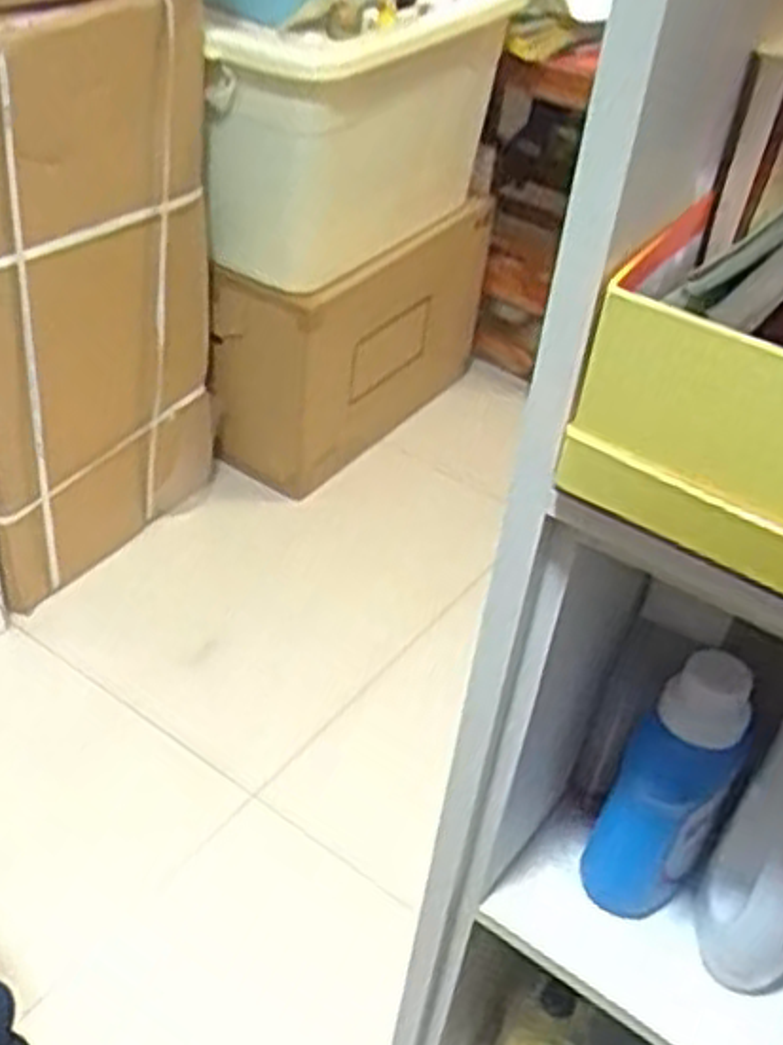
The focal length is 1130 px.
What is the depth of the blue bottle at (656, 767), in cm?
80.1
